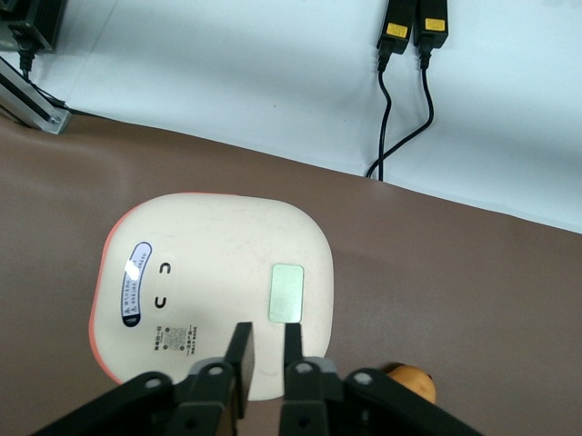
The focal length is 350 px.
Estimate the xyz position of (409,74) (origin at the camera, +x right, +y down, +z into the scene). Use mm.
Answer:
(178, -226, 542)

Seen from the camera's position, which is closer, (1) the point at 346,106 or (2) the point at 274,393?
(2) the point at 274,393

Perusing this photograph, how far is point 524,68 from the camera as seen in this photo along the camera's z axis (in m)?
0.553

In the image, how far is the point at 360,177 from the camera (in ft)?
1.598

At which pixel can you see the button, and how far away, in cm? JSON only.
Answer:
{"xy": [288, 292], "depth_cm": 27.6}

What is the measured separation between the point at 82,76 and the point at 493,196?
633 mm

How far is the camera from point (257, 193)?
0.478 m

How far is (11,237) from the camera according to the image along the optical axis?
1.501ft

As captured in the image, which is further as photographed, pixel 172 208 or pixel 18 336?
pixel 18 336

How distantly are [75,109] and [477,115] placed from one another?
1.970 ft

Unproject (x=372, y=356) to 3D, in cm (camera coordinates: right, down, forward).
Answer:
(9.7, 17.3, 43.7)

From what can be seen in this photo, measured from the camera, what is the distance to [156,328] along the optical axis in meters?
0.265

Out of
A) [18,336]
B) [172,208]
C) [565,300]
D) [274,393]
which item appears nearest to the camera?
[274,393]

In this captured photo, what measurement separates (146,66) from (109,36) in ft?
0.274

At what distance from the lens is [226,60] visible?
0.535m

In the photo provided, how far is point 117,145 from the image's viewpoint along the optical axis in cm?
48.4

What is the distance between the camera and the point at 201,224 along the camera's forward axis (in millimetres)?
283

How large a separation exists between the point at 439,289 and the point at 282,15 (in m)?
0.479
